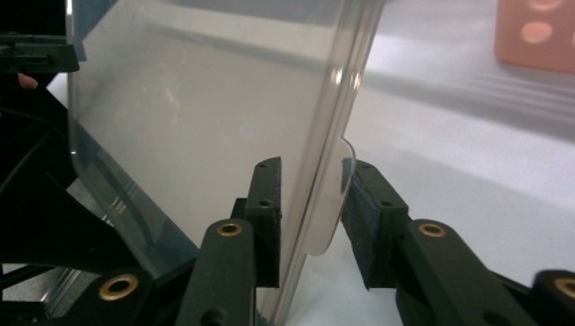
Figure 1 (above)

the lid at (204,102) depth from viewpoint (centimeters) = 22
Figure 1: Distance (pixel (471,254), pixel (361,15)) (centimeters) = 16
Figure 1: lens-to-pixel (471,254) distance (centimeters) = 6
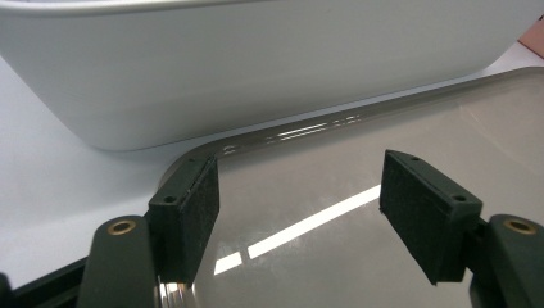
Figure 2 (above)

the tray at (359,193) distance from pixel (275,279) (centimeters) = 6
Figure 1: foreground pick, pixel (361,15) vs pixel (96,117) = pixel (361,15)
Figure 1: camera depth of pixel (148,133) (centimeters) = 24
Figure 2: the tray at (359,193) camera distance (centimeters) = 14
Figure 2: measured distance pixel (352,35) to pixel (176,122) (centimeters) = 9
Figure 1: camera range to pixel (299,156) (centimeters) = 16
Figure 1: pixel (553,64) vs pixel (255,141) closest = pixel (553,64)
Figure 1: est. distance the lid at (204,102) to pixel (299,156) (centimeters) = 10
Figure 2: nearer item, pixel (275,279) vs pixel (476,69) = pixel (275,279)
